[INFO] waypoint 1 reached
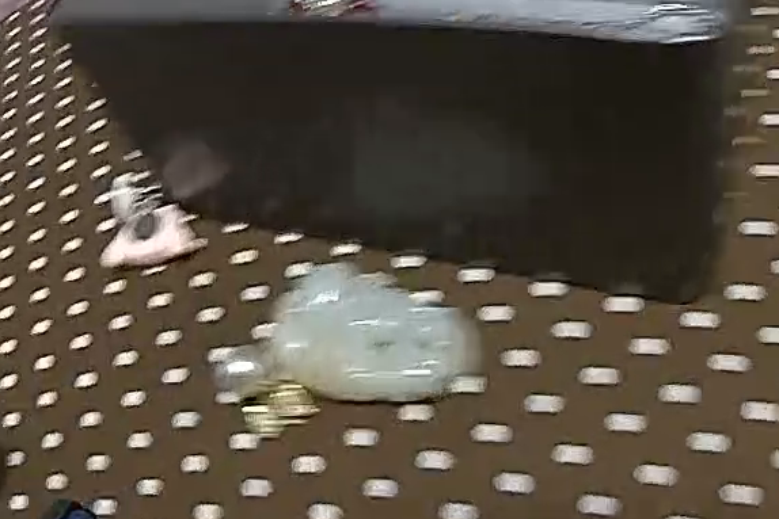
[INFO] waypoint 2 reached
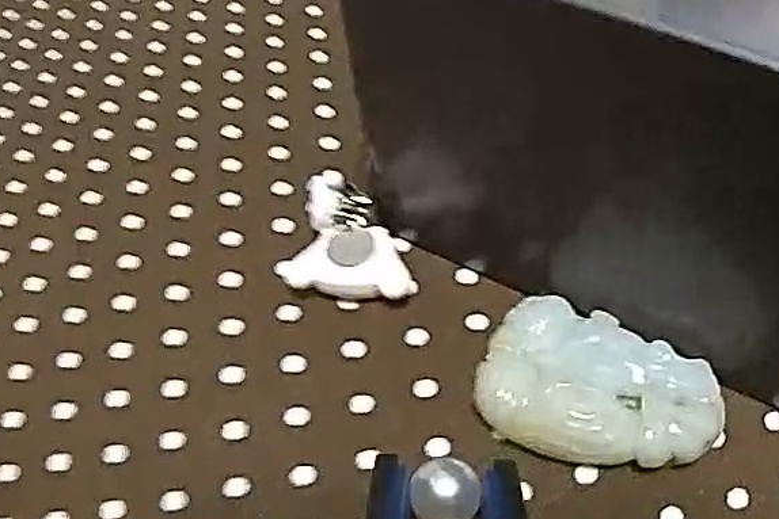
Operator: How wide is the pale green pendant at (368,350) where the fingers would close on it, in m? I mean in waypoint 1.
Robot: 0.026 m
